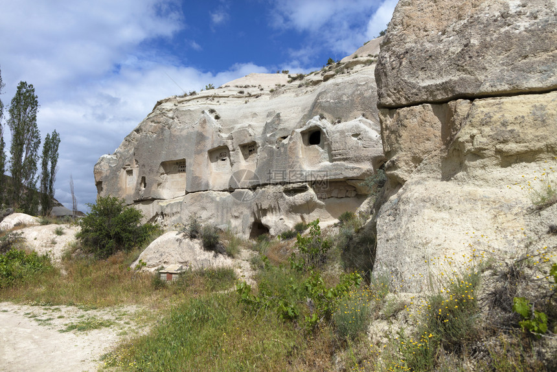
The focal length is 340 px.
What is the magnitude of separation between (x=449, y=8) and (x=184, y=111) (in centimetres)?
1282

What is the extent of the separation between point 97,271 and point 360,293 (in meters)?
6.84

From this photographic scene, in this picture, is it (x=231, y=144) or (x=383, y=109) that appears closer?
(x=383, y=109)

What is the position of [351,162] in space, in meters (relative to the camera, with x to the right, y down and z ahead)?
(2.21, -0.70, 10.45)

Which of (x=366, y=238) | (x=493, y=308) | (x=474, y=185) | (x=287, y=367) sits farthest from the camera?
(x=366, y=238)

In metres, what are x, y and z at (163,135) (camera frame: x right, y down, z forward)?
(-5.07, -2.24, 15.21)

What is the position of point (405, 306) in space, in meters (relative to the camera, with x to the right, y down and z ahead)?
(0.99, 0.94, 2.69)

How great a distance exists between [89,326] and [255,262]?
12.3 feet

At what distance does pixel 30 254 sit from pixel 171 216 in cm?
575

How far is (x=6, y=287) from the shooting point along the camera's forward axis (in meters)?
6.95

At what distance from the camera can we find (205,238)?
7.80 metres

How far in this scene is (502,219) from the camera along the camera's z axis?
2.95 meters

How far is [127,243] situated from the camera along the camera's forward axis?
973cm

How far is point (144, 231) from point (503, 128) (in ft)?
31.4

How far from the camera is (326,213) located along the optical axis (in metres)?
11.1

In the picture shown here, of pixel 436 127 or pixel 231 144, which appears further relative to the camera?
pixel 231 144

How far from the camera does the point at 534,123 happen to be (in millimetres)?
3244

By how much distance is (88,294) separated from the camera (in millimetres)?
6418

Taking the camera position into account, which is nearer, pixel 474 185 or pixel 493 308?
pixel 493 308

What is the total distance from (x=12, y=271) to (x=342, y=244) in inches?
273

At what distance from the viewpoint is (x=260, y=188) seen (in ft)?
40.4

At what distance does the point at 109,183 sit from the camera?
1656 centimetres

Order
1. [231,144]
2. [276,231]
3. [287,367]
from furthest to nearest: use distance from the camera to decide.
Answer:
1. [231,144]
2. [276,231]
3. [287,367]
